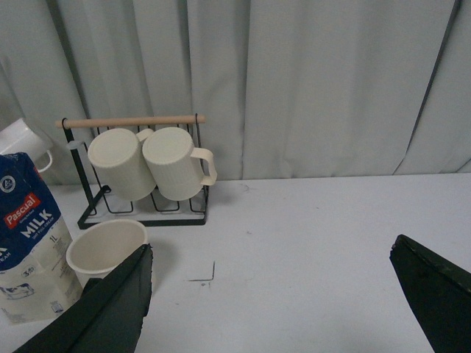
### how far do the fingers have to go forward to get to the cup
22.5 centimeters

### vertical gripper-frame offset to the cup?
down: 21.3 centimeters

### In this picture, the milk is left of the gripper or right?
left

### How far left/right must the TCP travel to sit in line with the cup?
left: 18.6 centimeters

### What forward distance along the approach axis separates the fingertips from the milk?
15.5 centimeters

